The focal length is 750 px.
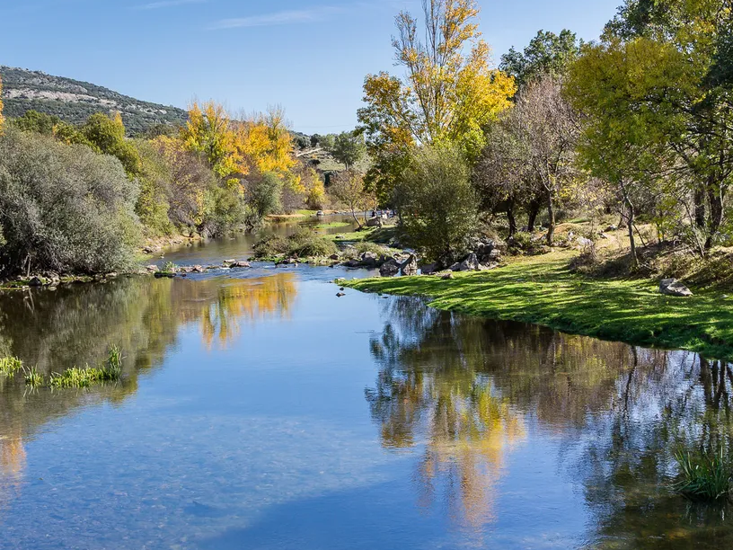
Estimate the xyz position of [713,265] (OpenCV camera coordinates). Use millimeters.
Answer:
(12393, -362, 27325)

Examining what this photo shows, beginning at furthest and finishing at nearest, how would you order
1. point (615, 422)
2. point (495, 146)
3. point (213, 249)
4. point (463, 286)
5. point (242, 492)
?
point (213, 249) → point (495, 146) → point (463, 286) → point (615, 422) → point (242, 492)

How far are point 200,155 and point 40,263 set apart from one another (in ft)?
116

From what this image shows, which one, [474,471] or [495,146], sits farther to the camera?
[495,146]

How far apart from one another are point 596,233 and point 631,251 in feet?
29.2

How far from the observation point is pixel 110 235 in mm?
45334

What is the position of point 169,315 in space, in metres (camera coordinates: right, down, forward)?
(-8.29, 1.70, 31.35)

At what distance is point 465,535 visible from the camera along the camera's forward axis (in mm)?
10692

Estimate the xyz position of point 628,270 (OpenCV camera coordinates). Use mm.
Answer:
(10502, -187, 30598)

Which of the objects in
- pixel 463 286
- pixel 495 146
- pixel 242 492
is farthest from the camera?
pixel 495 146

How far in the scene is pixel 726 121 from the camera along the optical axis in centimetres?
2382

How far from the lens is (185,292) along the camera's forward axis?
3793 cm

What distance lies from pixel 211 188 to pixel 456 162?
40.9 meters

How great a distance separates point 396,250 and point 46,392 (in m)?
32.4

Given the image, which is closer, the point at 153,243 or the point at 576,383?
the point at 576,383

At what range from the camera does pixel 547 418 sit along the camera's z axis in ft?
51.9

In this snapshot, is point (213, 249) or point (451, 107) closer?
point (451, 107)

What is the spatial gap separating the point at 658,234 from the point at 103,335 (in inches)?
853

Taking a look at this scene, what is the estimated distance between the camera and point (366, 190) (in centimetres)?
5085

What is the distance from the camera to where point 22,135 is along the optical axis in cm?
4677

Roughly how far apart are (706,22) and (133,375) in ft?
71.3

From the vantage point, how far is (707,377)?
1798 cm

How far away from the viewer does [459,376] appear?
775 inches
